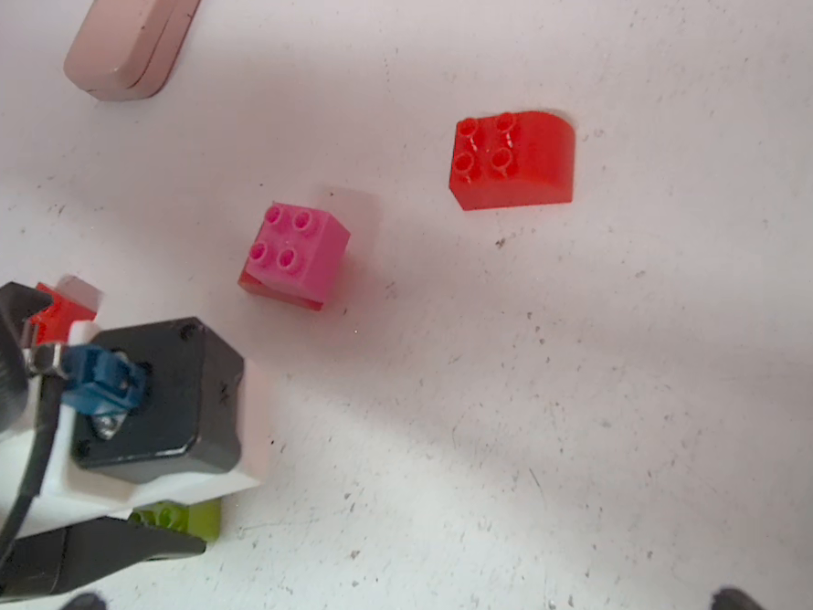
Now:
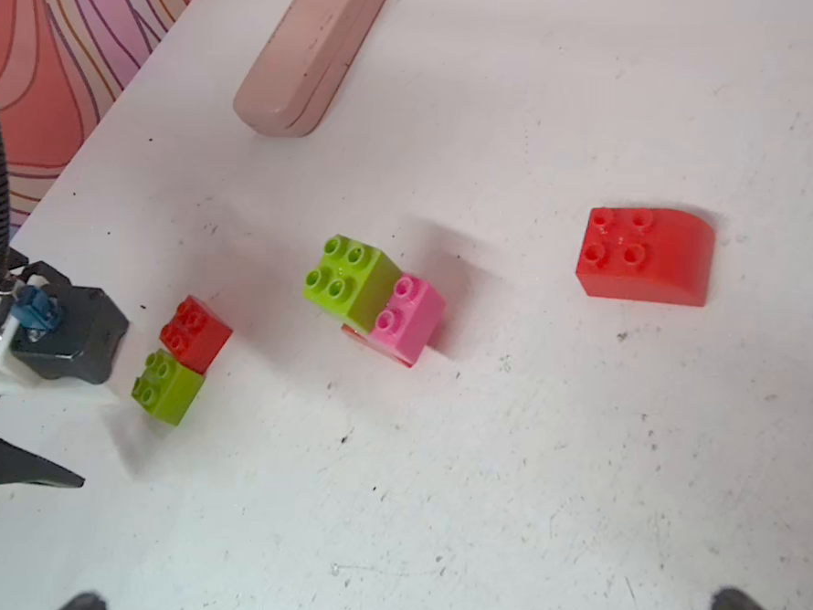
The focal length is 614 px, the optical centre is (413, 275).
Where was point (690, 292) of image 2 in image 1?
[558, 189]
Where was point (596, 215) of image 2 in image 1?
[462, 127]
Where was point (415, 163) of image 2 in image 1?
[274, 107]
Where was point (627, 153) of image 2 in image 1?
[485, 68]
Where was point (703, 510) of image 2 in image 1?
[593, 390]
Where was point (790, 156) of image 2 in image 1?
[634, 50]
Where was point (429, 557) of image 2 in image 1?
[337, 496]
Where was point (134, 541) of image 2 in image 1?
hidden
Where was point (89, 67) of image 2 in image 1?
out of view
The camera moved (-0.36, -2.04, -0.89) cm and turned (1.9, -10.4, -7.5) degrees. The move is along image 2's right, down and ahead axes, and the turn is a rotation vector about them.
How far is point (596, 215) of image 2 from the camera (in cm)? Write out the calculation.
Match in image 1: (462, 127)
Lens distortion: small, but non-square pixels can throw off triangulation
Depth ≈ 26.9 cm
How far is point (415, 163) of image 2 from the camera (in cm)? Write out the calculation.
Match in image 1: (274, 107)
Lens distortion: small, but non-square pixels can throw off triangulation
Depth ≈ 37.9 cm
